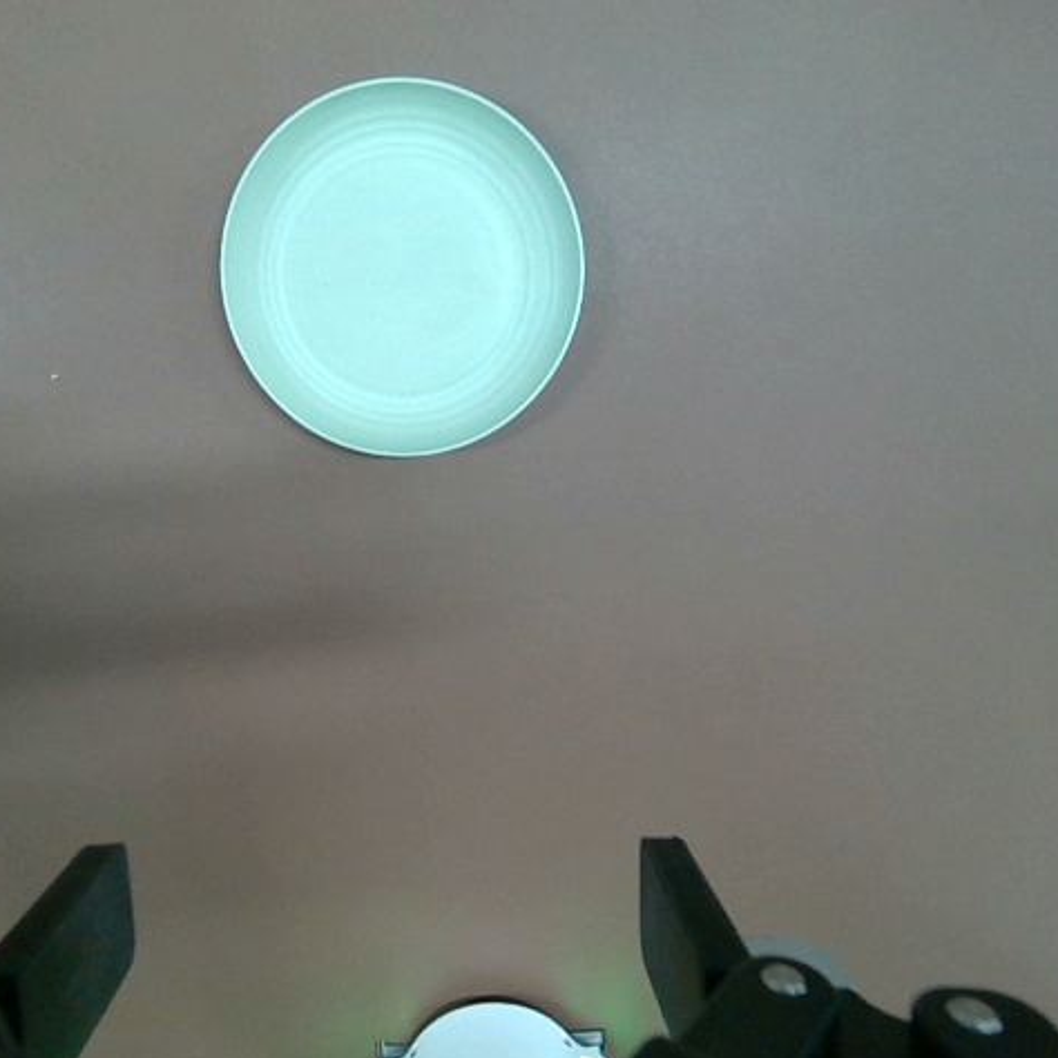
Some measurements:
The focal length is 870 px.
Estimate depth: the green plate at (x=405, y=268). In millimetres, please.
550 mm
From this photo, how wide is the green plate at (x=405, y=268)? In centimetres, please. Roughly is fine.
23 cm
